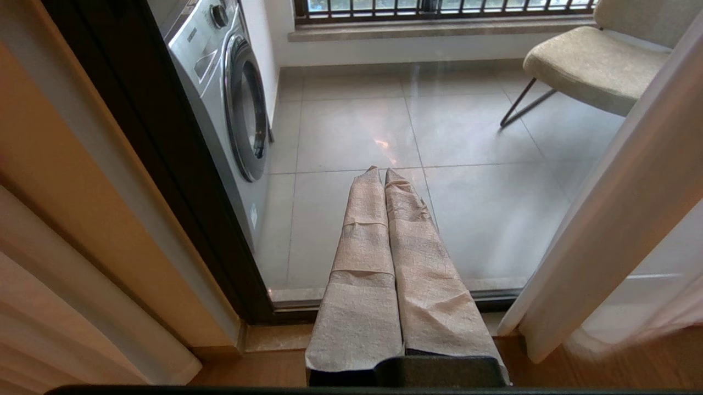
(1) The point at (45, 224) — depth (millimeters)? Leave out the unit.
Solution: 586
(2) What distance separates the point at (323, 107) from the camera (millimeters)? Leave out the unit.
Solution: 1840
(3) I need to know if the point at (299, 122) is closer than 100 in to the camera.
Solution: Yes.
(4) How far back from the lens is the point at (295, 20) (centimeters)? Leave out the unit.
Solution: 181.4
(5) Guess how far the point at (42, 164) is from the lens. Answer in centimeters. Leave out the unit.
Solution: 50.4
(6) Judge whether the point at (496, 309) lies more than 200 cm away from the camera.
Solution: No.
